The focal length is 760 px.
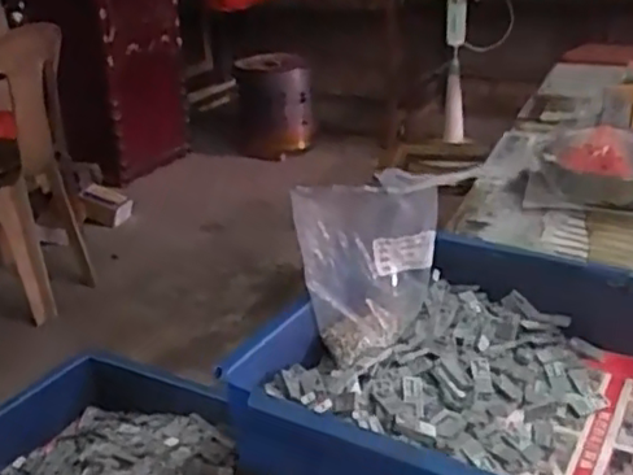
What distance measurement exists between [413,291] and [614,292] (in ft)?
0.529

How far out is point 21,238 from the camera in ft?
6.845

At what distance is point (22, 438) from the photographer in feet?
2.848

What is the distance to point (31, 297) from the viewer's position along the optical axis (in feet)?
7.194

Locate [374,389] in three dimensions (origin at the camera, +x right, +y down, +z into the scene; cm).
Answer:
(4.0, 10.5, 52.7)

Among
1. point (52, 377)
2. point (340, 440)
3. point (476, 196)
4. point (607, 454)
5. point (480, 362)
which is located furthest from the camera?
point (476, 196)

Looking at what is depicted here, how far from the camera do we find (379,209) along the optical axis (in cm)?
57.4

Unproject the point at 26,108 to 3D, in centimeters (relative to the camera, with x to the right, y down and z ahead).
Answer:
(-77.0, -34.3, 203.2)

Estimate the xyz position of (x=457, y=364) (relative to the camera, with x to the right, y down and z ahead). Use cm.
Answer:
(10.7, 9.7, 58.1)

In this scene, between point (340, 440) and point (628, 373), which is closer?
point (340, 440)

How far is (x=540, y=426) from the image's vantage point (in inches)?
21.46

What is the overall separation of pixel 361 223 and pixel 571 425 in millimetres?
210

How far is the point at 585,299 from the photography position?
618mm

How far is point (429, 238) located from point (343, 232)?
0.067m

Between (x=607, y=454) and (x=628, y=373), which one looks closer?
(x=607, y=454)

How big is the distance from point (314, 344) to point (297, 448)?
0.424 ft

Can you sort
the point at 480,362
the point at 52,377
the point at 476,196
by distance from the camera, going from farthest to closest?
the point at 476,196 > the point at 52,377 > the point at 480,362

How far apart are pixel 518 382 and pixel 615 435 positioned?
81 millimetres

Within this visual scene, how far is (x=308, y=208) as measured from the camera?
0.575 m

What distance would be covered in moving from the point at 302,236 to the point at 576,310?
23.8 centimetres

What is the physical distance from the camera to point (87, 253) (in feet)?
8.417

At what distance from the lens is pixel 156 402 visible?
818 mm

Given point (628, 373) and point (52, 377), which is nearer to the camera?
point (628, 373)
